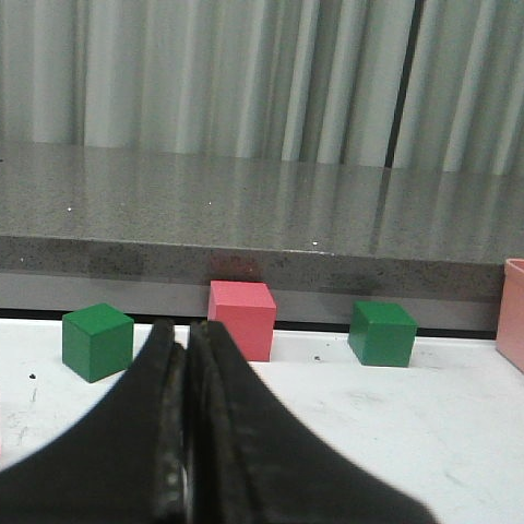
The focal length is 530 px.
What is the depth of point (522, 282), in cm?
54.9
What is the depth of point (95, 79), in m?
1.134
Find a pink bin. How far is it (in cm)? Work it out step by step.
Position in the image: (519, 333)
Opposite edges: (519, 259), (519, 368)
Apparent size = 368 − 259 = 109 px
Physical size ≈ 11.5 cm
Distance from the camera = focal length × physical size / apparent size = 530 × 11.5 / 109 = 55.9 cm
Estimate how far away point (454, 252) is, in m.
0.614
